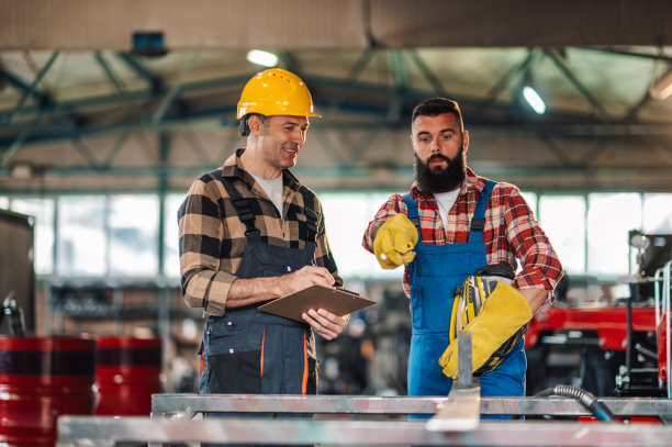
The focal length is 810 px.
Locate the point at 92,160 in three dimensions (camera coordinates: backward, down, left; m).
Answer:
(-19.69, -1.52, 5.90)

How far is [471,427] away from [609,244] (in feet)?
55.5

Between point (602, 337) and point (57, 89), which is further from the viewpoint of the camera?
point (57, 89)

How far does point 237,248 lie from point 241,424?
55.6 inches

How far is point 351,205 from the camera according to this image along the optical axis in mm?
18828

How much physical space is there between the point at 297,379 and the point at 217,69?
1480 cm

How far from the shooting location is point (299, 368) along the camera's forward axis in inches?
121

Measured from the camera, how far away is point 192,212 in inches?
121

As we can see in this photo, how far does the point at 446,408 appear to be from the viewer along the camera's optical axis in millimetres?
1963

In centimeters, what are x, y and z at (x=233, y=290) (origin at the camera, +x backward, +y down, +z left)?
(-296, 24, 37)

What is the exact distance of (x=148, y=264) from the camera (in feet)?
63.5

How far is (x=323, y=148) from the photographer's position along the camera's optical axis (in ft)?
62.8

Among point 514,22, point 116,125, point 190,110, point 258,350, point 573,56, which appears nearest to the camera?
point 258,350

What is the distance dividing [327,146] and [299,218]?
15.4 metres

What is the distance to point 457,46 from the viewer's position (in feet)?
25.4

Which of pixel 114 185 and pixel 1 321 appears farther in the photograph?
pixel 114 185

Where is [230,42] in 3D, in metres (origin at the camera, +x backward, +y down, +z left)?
(-7.70, -1.72, 1.01)

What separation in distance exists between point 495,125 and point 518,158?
216 cm

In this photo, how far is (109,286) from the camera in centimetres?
1903

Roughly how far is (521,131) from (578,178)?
110 inches

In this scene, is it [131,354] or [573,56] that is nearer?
[131,354]

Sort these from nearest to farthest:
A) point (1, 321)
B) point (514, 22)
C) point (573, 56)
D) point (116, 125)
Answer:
1. point (1, 321)
2. point (514, 22)
3. point (573, 56)
4. point (116, 125)

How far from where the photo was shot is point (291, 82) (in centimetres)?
347
